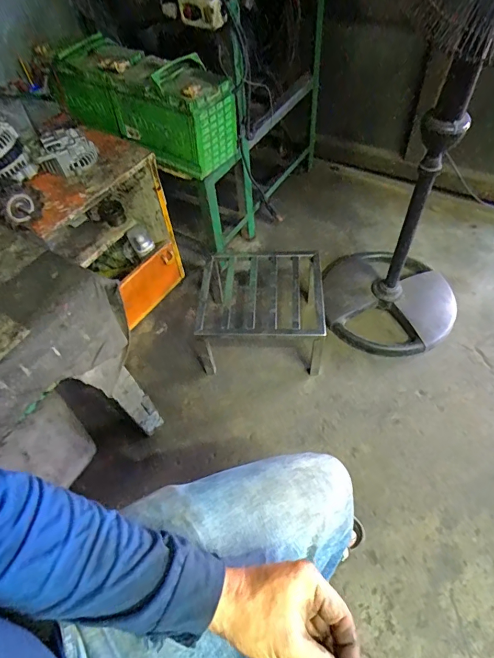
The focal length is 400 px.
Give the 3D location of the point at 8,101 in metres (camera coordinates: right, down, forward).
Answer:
(-0.657, -0.626, 1.112)

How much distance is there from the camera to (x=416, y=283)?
4.150 feet

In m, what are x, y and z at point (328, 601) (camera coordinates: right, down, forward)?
(0.071, 0.237, 0.352)

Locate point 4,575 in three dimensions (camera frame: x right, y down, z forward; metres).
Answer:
(-0.190, 0.193, 0.316)

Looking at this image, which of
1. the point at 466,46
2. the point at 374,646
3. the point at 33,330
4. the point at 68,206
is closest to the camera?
the point at 33,330

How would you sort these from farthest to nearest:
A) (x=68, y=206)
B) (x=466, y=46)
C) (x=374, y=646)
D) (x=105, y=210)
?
1. (x=105, y=210)
2. (x=68, y=206)
3. (x=374, y=646)
4. (x=466, y=46)

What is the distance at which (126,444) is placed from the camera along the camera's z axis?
107.2 cm

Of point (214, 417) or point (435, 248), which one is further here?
point (435, 248)

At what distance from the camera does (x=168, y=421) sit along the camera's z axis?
3.629 ft

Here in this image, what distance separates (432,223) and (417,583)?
3.923 ft

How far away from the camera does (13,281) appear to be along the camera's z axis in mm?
732

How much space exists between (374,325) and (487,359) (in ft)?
1.083

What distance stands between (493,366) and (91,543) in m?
1.167

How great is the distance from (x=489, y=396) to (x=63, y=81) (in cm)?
148.4

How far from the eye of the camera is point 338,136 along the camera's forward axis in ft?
5.439

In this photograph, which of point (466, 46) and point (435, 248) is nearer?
point (466, 46)

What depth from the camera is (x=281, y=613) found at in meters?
0.335

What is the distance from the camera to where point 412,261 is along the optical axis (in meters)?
1.387

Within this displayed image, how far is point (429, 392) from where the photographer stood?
3.684ft

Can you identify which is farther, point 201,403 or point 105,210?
point 105,210

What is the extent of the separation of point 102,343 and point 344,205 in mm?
1164

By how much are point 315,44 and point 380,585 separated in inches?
63.32

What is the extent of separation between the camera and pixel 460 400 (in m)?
1.105
